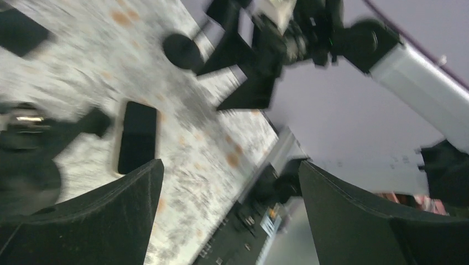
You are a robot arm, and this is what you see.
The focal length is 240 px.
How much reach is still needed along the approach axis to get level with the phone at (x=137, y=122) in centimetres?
21.3
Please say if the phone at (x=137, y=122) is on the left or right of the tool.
left
